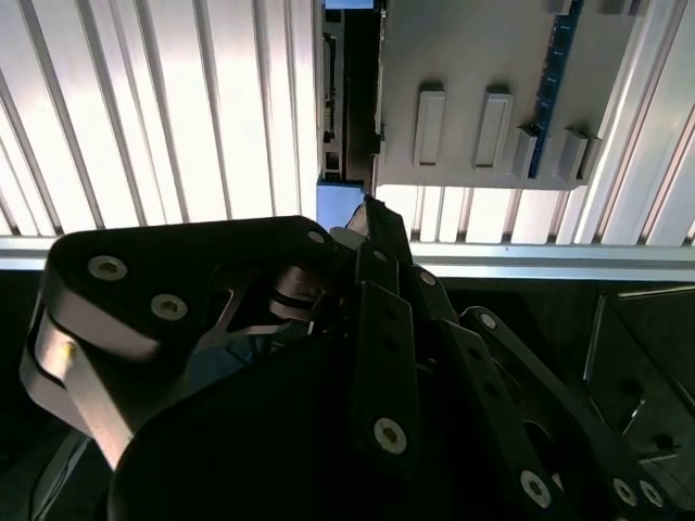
the disk at pixel (350, 109) or the fixture at pixel (478, 98) in front	The disk
the surface at (507, 29) z distance from camera	28.1 cm
distance camera to the surface at (53, 213)	37.7 cm
the surface at (475, 32) depth value	28.2 cm
sensor-to-surface at (509, 321) distance	126.5 cm
camera-nearest of the surface at (201, 306) and the surface at (318, 261)	The surface at (201, 306)
